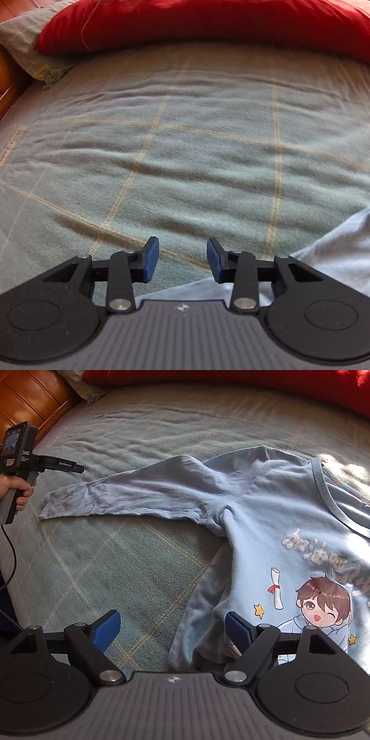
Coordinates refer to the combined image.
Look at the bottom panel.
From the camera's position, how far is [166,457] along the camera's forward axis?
0.38m

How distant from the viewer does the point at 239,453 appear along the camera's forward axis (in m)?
0.31

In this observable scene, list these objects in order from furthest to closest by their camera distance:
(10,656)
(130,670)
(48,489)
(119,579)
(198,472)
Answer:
(48,489)
(198,472)
(119,579)
(130,670)
(10,656)

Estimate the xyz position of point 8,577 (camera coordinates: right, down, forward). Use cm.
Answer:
(-45.8, 5.2, 41.2)

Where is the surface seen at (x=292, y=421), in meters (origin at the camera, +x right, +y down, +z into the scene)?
(0.215, -0.267, 0.323)

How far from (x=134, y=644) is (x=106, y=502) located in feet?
0.84

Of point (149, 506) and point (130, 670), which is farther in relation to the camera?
point (149, 506)

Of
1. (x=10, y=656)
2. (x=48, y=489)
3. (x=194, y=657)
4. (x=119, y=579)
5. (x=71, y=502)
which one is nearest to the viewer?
(x=10, y=656)

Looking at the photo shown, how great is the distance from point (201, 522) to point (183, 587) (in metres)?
0.09

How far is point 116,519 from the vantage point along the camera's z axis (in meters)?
0.34

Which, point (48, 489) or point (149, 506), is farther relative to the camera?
point (48, 489)

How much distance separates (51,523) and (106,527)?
180 millimetres

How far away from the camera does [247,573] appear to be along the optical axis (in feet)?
0.62

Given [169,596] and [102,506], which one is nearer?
[169,596]

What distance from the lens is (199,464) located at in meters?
0.33

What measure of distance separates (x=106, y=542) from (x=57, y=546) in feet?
0.43

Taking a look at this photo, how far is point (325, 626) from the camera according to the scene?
0.538ft

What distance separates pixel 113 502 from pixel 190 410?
302 millimetres

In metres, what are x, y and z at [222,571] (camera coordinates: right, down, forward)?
(0.044, 0.019, 0.243)

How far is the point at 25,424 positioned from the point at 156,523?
0.922 ft

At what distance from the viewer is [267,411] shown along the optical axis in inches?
13.99

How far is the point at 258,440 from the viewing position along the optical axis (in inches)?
12.91

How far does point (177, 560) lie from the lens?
0.28 m
